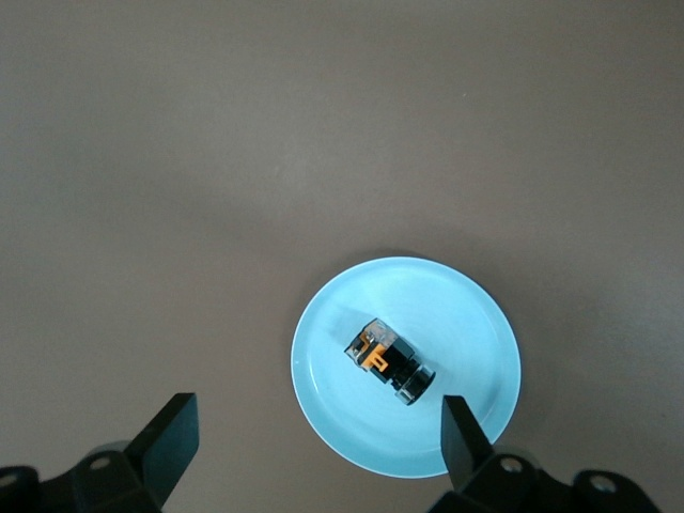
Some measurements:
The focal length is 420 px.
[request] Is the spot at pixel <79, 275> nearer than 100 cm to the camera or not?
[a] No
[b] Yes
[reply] [b] Yes
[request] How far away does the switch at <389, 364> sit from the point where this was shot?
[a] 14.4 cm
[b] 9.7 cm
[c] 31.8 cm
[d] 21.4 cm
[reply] [c] 31.8 cm
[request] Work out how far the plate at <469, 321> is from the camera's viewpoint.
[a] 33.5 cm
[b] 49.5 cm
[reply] [a] 33.5 cm
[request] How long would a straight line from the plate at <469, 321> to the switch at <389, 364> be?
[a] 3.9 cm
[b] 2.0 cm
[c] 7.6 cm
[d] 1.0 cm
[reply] [c] 7.6 cm
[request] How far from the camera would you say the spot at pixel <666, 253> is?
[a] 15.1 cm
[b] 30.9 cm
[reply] [b] 30.9 cm
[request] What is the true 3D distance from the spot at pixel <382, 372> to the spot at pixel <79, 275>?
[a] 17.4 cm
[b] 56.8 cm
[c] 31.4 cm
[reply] [c] 31.4 cm
